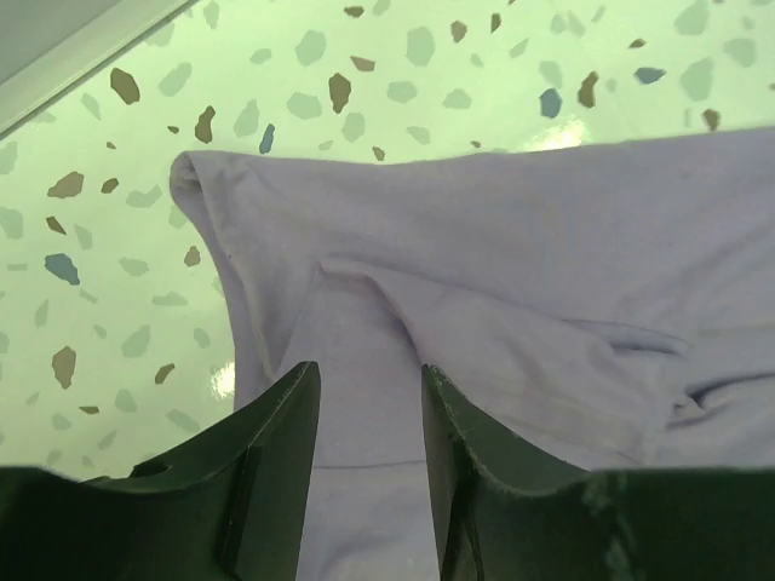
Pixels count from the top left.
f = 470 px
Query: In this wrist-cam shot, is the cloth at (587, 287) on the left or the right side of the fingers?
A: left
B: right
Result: B
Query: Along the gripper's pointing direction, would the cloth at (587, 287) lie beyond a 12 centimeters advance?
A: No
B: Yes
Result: A
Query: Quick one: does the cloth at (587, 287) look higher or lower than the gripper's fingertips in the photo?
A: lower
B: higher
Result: B
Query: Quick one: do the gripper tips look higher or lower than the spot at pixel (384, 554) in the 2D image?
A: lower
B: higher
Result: B
